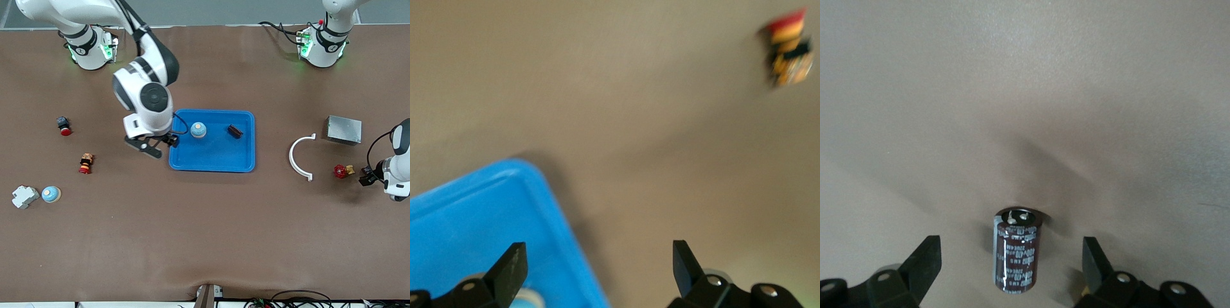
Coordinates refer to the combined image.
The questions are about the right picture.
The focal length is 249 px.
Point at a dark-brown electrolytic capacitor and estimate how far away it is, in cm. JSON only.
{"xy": [1017, 253], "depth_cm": 14.5}
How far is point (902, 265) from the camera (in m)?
0.117
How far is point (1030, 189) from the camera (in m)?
0.163
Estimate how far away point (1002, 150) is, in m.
0.161
